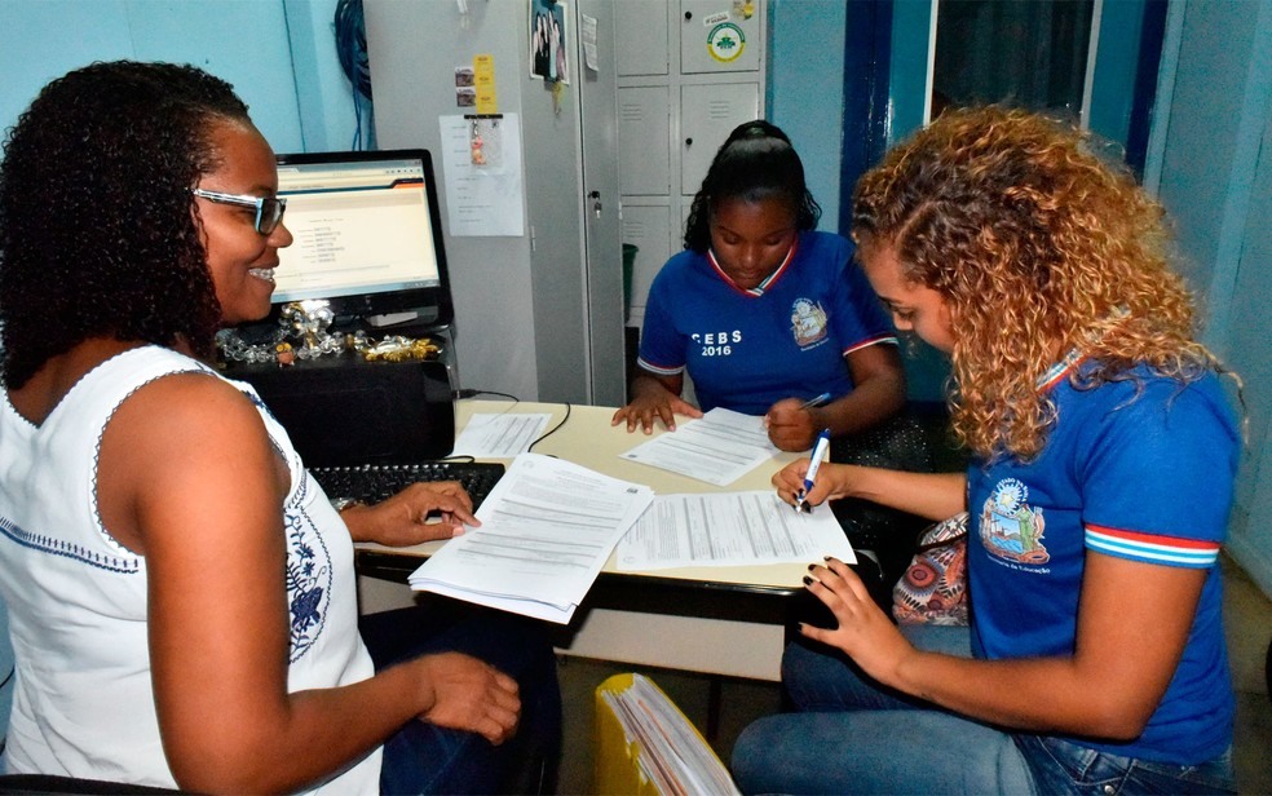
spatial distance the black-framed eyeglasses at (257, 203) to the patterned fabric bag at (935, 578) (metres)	0.95
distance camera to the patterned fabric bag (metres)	1.26
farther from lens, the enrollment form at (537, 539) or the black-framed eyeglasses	enrollment form
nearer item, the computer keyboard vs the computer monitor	computer keyboard
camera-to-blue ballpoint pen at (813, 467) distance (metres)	1.23
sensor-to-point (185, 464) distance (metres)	0.75
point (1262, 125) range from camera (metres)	2.38
